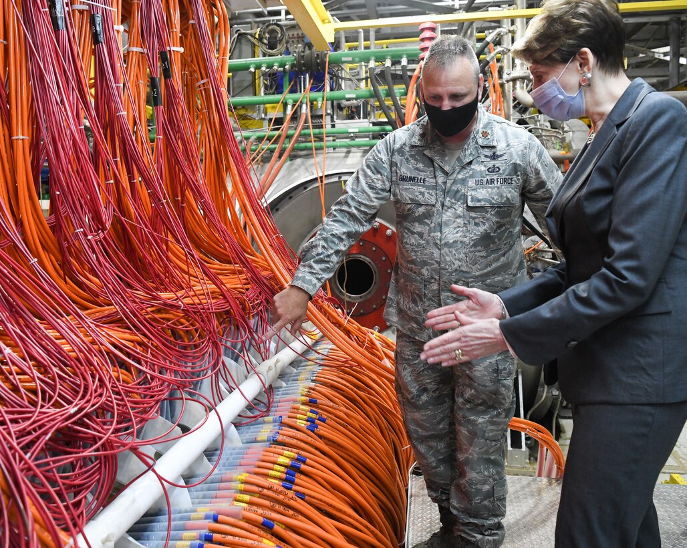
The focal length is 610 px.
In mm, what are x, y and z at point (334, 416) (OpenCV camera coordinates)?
(-34, 531, 2254)

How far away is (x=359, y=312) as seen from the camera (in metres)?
3.56

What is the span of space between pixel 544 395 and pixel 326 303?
152cm

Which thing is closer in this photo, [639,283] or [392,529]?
[639,283]

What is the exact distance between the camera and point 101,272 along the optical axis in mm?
1670

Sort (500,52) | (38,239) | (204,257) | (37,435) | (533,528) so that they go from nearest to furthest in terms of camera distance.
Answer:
(37,435)
(38,239)
(533,528)
(204,257)
(500,52)

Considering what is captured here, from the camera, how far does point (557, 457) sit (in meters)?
2.56

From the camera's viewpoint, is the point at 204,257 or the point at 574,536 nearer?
the point at 574,536

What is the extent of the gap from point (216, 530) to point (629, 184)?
3.96 ft

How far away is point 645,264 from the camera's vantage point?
111 centimetres

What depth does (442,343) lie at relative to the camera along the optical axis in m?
1.34

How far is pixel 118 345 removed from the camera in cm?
149

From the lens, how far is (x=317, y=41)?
3506 mm

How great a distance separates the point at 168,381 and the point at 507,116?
9.56ft

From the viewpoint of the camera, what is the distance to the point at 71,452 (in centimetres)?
127

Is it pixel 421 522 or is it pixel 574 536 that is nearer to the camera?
pixel 574 536

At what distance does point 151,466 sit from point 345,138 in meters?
2.95

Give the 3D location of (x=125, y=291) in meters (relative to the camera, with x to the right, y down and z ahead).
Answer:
(-0.61, 0.05, 1.70)

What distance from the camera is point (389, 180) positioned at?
1959mm

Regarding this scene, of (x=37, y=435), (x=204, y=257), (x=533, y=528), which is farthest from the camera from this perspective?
(x=204, y=257)

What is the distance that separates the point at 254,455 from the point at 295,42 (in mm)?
2931

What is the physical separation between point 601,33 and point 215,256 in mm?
1683

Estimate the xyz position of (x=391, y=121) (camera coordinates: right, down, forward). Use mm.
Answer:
(287, -901, 3590)
